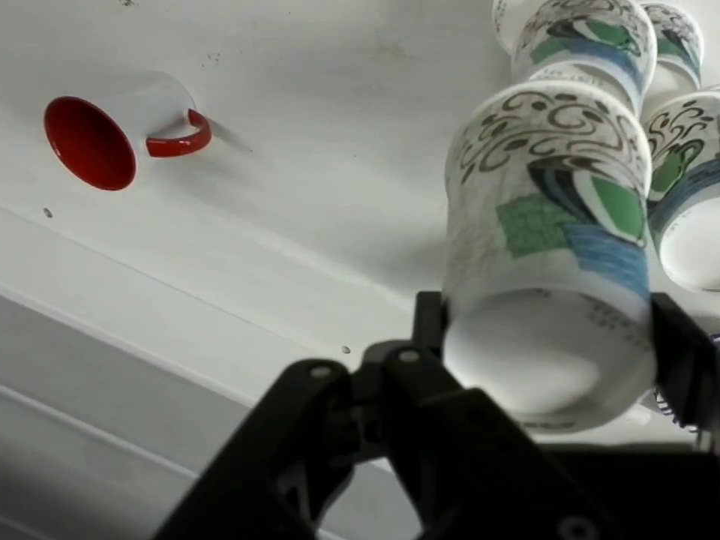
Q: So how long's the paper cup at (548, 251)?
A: Estimated 0.122m.
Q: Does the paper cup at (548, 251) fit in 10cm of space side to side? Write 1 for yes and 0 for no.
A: 1
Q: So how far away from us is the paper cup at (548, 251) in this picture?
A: Depth: 0.147m.
